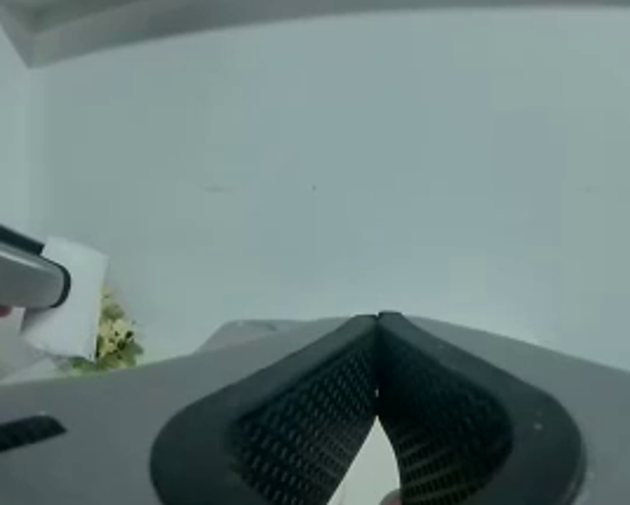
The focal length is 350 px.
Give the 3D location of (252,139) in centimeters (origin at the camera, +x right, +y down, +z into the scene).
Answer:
(-10.7, -18.1, 56.7)

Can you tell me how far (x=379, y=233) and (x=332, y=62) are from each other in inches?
11.06

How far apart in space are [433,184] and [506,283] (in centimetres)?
19.3

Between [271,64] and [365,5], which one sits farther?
[271,64]

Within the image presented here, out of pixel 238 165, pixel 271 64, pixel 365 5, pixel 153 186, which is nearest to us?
pixel 365 5

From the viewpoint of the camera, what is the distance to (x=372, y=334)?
10.7 centimetres

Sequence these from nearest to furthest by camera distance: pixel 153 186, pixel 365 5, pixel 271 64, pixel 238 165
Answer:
1. pixel 365 5
2. pixel 271 64
3. pixel 238 165
4. pixel 153 186

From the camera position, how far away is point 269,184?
577mm

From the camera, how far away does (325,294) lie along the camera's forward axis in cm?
59.6

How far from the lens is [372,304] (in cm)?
57.8

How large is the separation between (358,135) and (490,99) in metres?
0.210

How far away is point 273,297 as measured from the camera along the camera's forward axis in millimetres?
624

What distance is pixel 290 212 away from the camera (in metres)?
0.579

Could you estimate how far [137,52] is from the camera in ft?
1.950

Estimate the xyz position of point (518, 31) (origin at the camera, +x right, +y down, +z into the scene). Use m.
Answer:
(0.304, -0.319, 0.403)

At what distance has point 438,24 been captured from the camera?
1.427ft

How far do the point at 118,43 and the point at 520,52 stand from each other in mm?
754

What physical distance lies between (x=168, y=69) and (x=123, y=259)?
38.2 centimetres

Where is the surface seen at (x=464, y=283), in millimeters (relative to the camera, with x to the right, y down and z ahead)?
(226, 55, 528)

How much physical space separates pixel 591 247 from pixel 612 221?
0.175 feet

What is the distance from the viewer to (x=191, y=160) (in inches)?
23.98

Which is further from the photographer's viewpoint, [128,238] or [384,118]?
[128,238]
